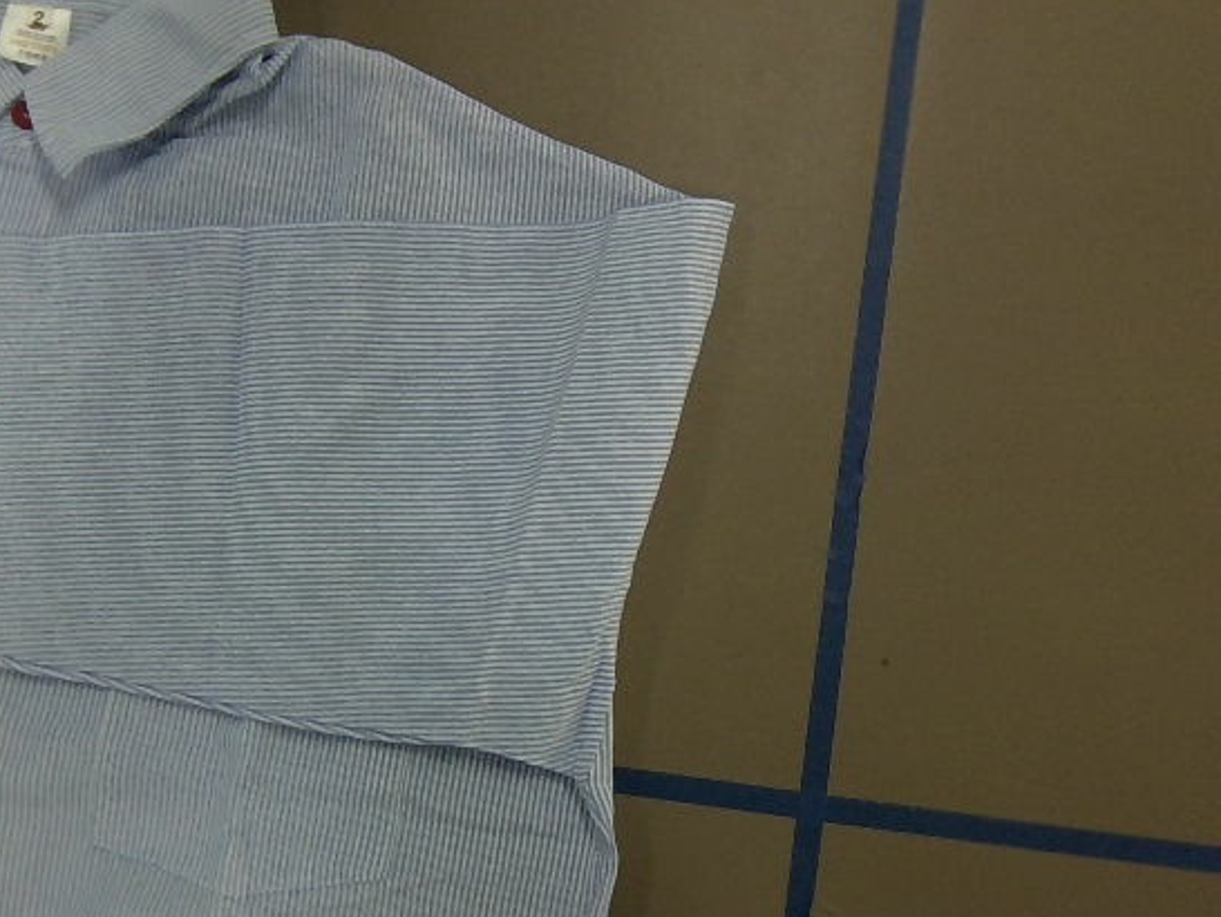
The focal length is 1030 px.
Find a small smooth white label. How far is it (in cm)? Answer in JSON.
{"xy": [36, 30], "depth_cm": 40.3}
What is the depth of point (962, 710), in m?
0.388
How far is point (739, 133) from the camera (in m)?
0.404
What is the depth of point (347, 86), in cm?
39.8
